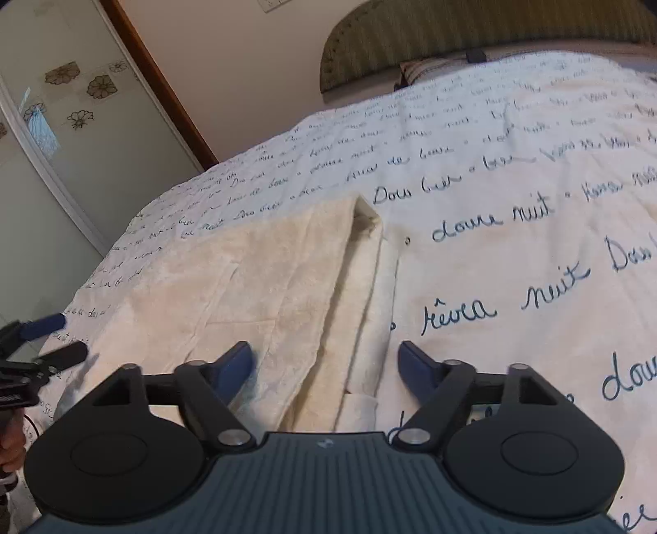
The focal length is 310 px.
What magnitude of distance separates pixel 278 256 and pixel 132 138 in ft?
4.655

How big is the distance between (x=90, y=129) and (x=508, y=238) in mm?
1457

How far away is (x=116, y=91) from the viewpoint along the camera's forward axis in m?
1.015

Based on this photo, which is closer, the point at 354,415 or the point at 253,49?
the point at 354,415

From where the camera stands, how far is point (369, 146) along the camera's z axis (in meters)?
0.358

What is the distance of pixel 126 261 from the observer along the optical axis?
51.0 centimetres

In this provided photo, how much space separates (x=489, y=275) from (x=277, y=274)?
4.76 inches

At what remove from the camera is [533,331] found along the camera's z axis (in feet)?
0.385

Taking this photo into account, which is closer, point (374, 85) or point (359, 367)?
point (359, 367)

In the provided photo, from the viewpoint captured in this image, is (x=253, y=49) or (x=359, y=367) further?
(x=253, y=49)

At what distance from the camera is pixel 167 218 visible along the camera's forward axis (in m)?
0.571

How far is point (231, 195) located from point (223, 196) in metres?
0.021

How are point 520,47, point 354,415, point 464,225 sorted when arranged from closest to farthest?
point 354,415 < point 464,225 < point 520,47

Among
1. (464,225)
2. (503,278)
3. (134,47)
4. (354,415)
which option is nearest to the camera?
(354,415)

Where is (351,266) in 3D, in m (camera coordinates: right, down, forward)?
(0.014, -0.005, 0.162)

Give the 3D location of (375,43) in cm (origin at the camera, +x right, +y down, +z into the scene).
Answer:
(20.9, -96.4, 99.4)

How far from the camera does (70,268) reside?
2.597ft

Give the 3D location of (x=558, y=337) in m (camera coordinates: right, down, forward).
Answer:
(0.107, 0.028, 0.108)

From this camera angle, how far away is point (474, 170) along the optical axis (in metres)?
0.218

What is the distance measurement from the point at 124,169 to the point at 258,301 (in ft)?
4.362

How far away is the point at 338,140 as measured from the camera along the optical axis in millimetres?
429

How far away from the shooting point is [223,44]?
3.592 ft

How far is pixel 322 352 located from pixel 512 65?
2.092 ft
